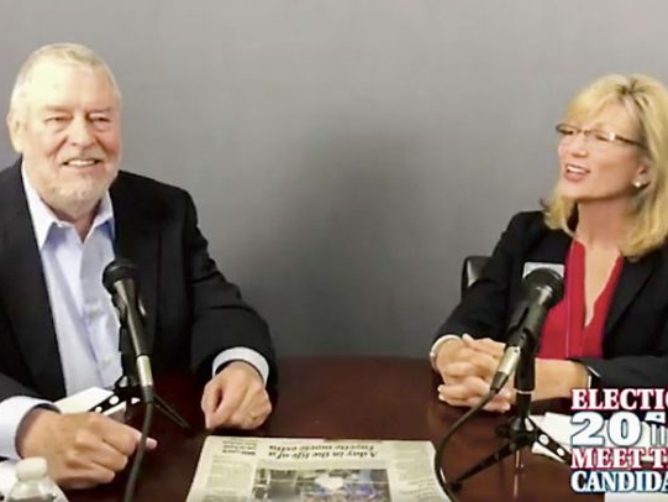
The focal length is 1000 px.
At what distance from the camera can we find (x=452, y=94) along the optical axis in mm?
2547

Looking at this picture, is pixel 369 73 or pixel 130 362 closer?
pixel 130 362

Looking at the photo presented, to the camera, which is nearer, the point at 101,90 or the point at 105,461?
the point at 105,461

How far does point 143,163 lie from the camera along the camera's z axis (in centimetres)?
260

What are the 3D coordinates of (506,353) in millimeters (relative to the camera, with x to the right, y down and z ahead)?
(229, 135, 1328)

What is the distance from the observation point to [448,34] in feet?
8.25

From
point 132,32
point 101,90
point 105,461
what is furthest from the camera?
point 132,32

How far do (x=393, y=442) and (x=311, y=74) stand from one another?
1.22 m

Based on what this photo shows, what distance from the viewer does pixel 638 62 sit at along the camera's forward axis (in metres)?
2.50

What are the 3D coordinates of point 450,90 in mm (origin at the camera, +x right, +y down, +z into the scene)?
(295, -407, 2544)

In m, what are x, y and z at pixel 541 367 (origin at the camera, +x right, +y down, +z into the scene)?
(0.37, 0.21, 1.81)

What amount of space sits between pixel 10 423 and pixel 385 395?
68cm

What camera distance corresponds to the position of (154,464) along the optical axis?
1499 millimetres

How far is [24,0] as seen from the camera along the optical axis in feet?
8.20

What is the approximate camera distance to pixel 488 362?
1817mm

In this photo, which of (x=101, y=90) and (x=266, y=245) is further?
(x=266, y=245)

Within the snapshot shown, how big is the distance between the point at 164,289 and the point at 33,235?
30cm

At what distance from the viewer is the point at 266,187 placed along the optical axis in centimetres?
262

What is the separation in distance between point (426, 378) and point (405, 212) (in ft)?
2.52

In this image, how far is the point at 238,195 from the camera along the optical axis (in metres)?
2.62

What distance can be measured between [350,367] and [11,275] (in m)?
0.68

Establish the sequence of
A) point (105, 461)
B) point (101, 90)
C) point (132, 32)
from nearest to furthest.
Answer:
1. point (105, 461)
2. point (101, 90)
3. point (132, 32)

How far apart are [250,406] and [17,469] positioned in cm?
55
